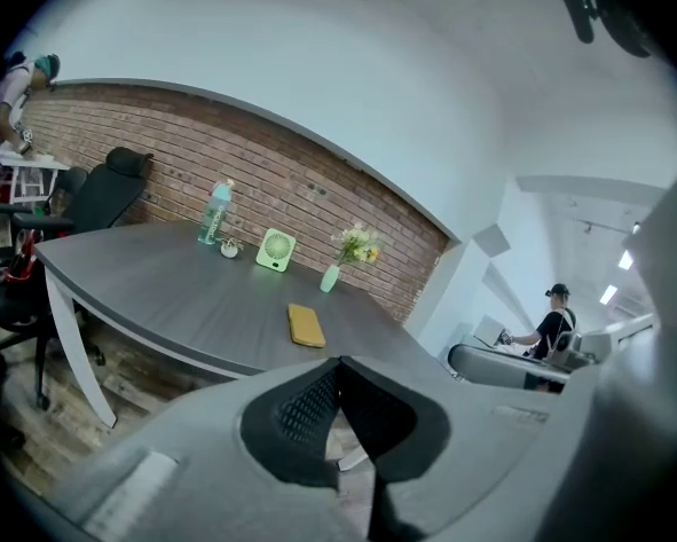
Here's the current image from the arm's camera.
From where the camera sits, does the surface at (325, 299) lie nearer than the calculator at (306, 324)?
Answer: No
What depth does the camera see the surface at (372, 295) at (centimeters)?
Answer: 122.4 centimeters
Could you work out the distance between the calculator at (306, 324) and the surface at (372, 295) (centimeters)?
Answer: 87.8 centimeters
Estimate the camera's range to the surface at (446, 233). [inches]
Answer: 45.7 inches
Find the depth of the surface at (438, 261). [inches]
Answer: 51.4 inches
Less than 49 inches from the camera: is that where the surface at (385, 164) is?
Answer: Yes
